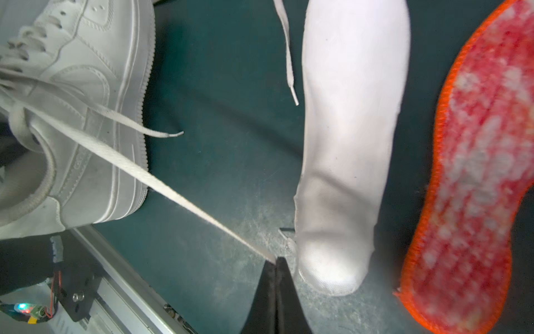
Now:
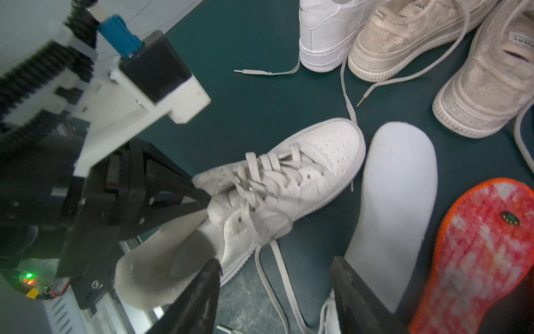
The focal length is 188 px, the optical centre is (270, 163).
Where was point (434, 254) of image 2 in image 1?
[434, 142]
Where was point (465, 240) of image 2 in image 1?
[481, 102]
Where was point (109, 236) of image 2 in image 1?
moved
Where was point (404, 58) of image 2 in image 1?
out of view
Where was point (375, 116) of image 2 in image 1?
out of view
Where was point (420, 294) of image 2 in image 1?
[421, 201]
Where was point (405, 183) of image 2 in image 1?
[375, 53]
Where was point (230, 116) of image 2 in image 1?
hidden
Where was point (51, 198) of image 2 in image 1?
out of view
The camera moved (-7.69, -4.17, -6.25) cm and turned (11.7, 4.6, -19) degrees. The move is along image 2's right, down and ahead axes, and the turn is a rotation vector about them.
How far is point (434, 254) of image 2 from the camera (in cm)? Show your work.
Same point in image 1: (434, 142)
Lens distortion: small, but non-square pixels can throw off triangulation
Estimated depth ≈ 20.9 cm
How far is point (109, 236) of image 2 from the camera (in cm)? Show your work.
Same point in image 1: it moved, so can't triangulate
Estimated depth ≈ 12.6 cm
